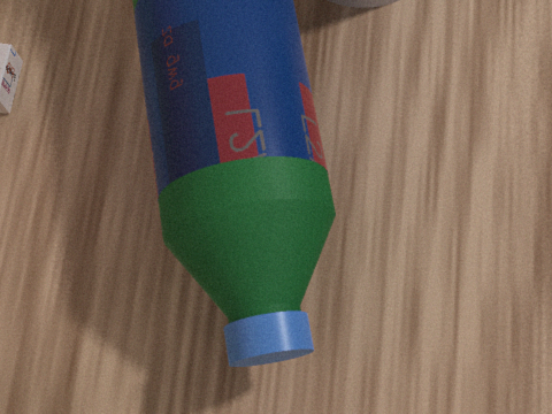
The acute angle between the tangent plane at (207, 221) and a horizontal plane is 40°.
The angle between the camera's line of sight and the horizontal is 72°.
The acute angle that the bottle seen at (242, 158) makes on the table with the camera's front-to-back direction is 7°.
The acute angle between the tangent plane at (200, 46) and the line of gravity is 77°.
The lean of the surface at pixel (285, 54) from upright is 44°.
